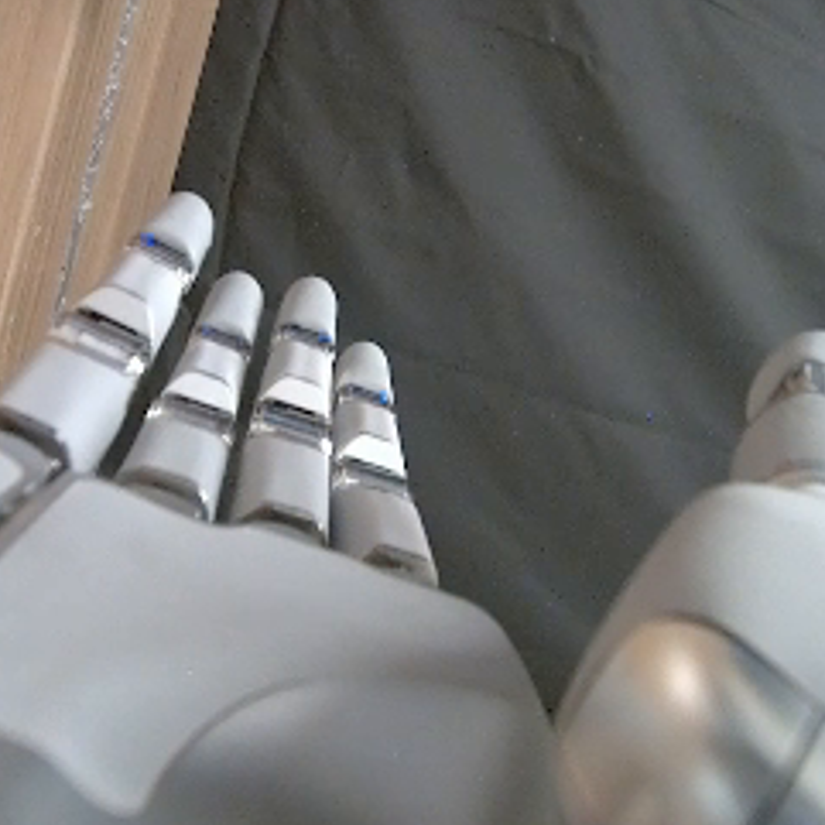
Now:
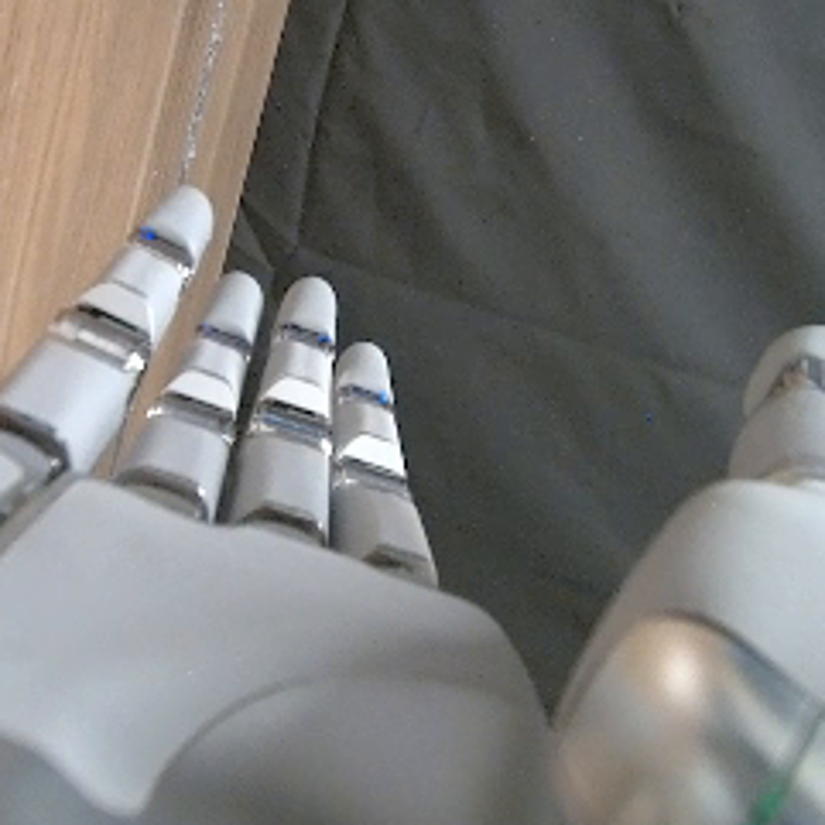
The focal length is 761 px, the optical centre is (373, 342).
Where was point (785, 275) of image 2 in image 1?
[699, 320]
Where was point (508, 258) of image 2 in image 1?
[430, 304]
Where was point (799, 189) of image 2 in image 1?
[711, 239]
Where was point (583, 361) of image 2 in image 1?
[506, 406]
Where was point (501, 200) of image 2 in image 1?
[422, 246]
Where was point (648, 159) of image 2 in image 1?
[566, 207]
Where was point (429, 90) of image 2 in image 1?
[350, 137]
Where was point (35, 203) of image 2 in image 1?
out of view
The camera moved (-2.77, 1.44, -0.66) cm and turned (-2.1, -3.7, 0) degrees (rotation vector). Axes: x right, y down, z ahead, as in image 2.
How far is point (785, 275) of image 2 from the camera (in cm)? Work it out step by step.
Match in image 1: (699, 320)
Lens distortion: small
Without the rotation = (699, 320) rotated by (2.1, 3.7, 0) degrees = (760, 291)
Disparity in x = 760 - 785 = -25 px
Pixels from centre = 760 - 373 = 387 px
Depth = (focal length * move right - pixels from centre * move ahead) / disparity = (761 * (-2.77) - 387 * (-0.66)) / (-25) = (-2107.97 - (-255.42)) / (-25) = -1852.55 / (-25) = 74.1 cm
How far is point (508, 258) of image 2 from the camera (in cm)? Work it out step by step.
Match in image 1: (430, 304)
Lens distortion: small
Without the rotation = (430, 304) rotated by (2.1, 3.7, 0) degrees = (480, 276)
Disparity in x = 480 - 508 = -28 px
Pixels from centre = 480 - 373 = 107 px
Depth = (focal length * move right - pixels from centre * move ahead) / disparity = (761 * (-2.77) - 107 * (-0.66)) / (-28) = (-2107.97 - (-70.62)) / (-28) = -2037.35 / (-28) = 72.8 cm
